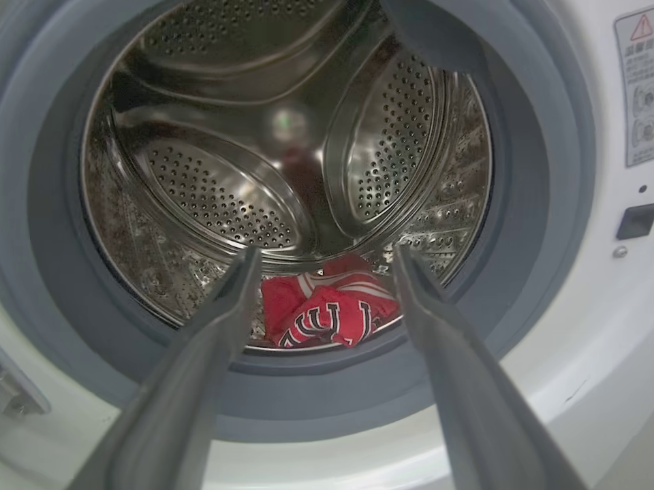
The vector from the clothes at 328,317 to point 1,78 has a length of 28.8cm.
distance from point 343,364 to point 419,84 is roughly 44.7cm
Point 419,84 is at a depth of 52.7cm.
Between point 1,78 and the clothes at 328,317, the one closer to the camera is point 1,78.
